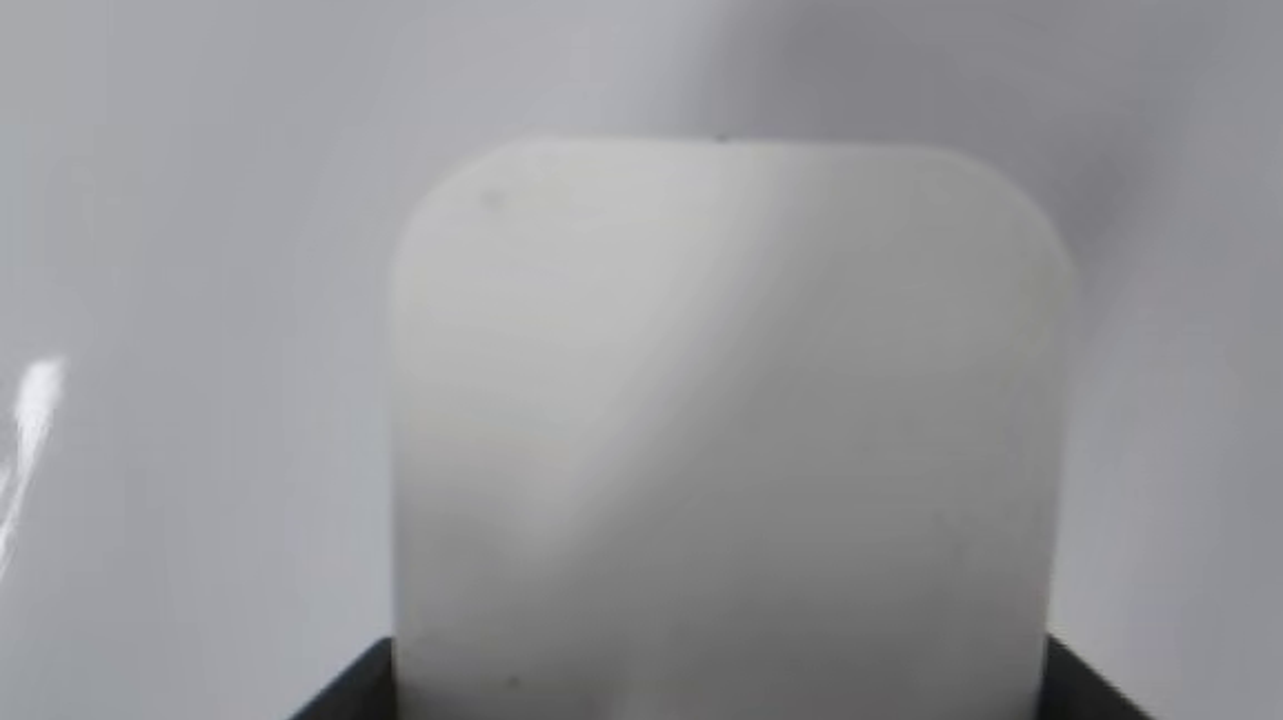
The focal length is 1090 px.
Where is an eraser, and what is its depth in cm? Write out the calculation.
Position in the image: (723, 561)
Edge pixels: (396, 593), (1045, 598)
Apparent size = sqrt((1045 - 396)^2 + (598 - 593)^2) = 649 px
True size ≈ 6.0 cm
Depth = focal length * true size / apparent size = 1090 * 6.0 / 649 = 10.1 cm
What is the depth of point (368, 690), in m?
0.10
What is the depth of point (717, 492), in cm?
9.8
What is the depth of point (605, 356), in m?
0.10
